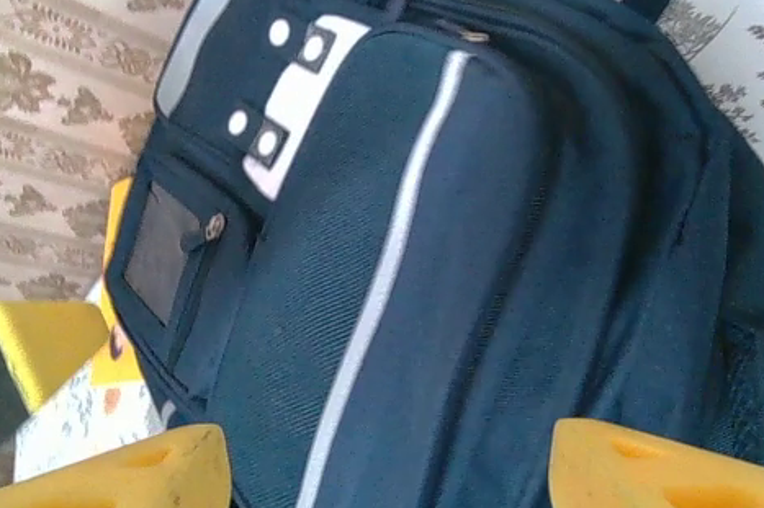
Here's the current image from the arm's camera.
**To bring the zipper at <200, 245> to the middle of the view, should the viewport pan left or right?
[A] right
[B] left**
B

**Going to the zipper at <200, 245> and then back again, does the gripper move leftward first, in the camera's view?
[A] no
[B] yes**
B

